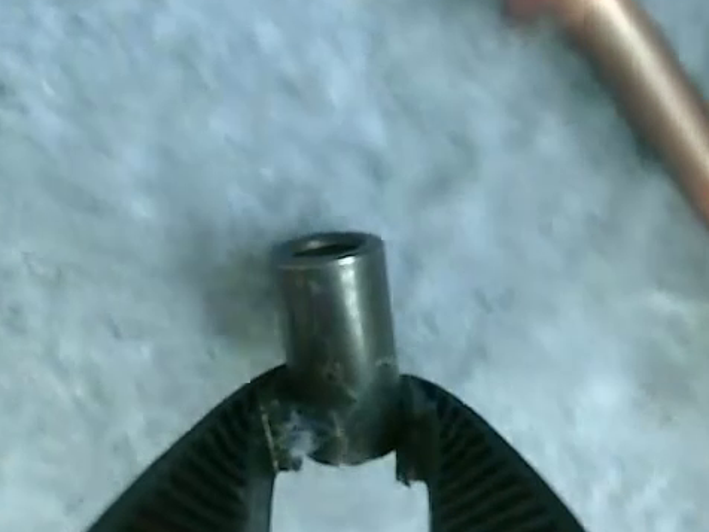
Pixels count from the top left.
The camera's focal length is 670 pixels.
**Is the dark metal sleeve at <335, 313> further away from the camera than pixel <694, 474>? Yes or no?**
No.

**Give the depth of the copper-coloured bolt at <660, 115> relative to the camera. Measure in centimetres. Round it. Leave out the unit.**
10

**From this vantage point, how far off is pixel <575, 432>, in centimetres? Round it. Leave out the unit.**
13

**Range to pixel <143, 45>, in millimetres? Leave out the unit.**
106

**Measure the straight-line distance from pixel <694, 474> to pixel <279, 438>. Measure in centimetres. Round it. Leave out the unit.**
9

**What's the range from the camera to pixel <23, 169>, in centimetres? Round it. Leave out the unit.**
12

